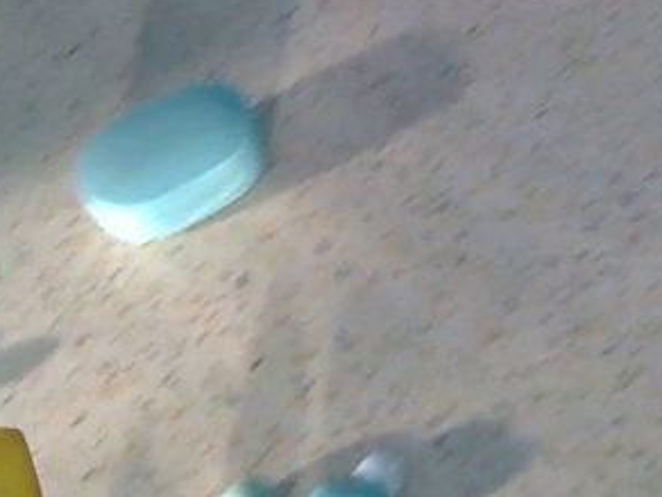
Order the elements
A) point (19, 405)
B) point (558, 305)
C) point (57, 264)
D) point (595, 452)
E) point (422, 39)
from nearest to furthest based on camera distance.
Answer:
point (595, 452) → point (558, 305) → point (19, 405) → point (57, 264) → point (422, 39)

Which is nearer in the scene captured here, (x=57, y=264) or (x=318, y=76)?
(x=57, y=264)

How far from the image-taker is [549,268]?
0.267 meters

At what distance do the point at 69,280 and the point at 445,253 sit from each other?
0.398ft

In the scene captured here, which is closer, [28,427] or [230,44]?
[28,427]

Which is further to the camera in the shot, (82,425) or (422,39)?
(422,39)

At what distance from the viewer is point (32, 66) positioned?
1.185 feet

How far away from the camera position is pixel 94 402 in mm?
277

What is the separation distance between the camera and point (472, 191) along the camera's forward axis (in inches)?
11.32

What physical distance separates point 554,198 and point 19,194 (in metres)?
0.185

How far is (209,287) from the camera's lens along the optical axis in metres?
0.290

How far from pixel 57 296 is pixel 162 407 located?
56mm

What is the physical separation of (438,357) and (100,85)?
0.573ft

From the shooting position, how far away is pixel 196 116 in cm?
29.1

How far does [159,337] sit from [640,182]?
157mm

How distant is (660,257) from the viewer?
26.1 cm

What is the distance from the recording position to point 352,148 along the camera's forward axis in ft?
1.007

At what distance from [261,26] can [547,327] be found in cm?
16.9

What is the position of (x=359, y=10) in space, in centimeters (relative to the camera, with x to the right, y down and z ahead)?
(1.1, -9.3, 34.3)

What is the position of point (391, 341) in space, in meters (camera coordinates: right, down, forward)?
(0.018, 0.027, 0.266)

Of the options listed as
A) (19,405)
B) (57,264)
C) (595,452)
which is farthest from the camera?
(57,264)

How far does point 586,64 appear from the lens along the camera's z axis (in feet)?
1.003

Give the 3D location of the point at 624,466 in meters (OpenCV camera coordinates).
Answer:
(0.077, 0.057, 0.233)
